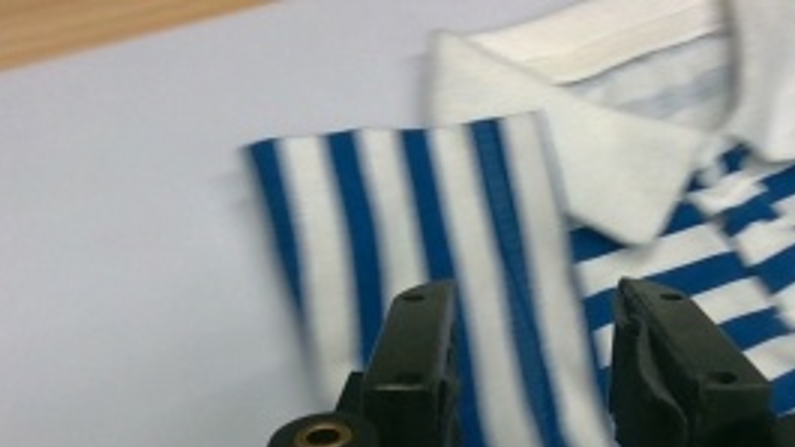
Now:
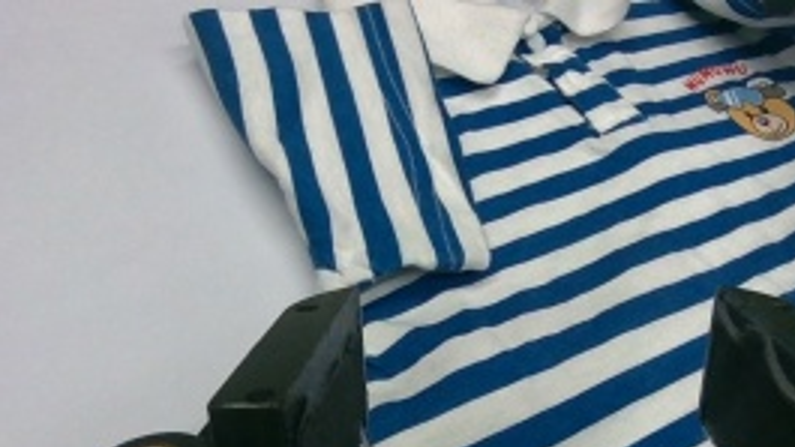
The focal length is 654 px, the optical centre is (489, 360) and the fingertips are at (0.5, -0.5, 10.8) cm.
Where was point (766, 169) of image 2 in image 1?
out of view
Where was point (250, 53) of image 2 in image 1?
[322, 188]
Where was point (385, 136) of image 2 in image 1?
[495, 328]
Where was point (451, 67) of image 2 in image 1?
[592, 217]
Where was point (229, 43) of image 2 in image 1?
[296, 176]
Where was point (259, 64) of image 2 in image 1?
[332, 202]
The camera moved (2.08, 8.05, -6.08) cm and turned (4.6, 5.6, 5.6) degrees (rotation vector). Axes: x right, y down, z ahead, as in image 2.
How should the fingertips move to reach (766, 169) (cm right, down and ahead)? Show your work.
Match in image 1: out of view, so can't triangulate
Estimated depth ≈ 24.7 cm
Right of the camera = (x - centre x) · depth / focal length = (766 - 489) · 24.7 / 654 = 10.5 cm
Down from the camera = (y - centre y) · depth / focal length = (169 - 360) · 24.7 / 654 = -7.2 cm
From the fingertips = (right, down, depth) - fingertips = (10.5, -7.2, 24.7) - (0.5, -0.5, 10.8) = (10.0, -6.7, 13.9) cm
Is that point where the fingertips would close? no
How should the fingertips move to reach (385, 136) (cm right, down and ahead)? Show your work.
Match in image 1: (495, 328)
Lens distortion: small
Corrected for the turn = (495, 328) rotated by (-4.6, -5.6, -5.6) degrees = (430, 383)
Shift in y = 383 - 136 = 247 px
Pixels from centre = 383 - 360 = 23 px
Depth = (focal length · move down - pixels from centre · move ahead) / shift = (654 · 8.05 - 23 · (-6.08)) / 247 = (5264.7 - (-139.84)) / 247 = 5404.54 / 247 = 21.9 cm
Right of the camera = (x - centre x) · depth / focal length = (385 - 489) · 21.9 / 654 = -3.5 cm
Down from the camera = (y - centre y) · depth / focal length = (136 - 360) · 21.9 / 654 = -7.5 cm
From the fingertips = (right, down, depth) - fingertips = (-3.5, -7.5, 21.9) - (0.5, -0.5, 10.8) = (-4.0, -7.0, 11.1) cm
Is that point where the fingertips would close? no
